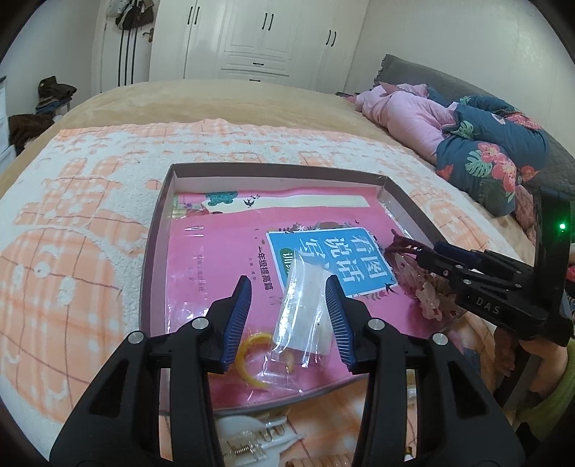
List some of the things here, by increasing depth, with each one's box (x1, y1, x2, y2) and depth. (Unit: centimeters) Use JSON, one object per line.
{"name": "yellow hair tie", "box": [234, 332, 293, 389], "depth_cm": 12.4}
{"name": "clear plastic bag", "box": [261, 252, 333, 390], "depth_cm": 12.9}
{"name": "pink book", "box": [165, 188, 448, 411], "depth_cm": 19.8}
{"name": "gray shallow box", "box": [140, 163, 445, 415], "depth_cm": 23.1}

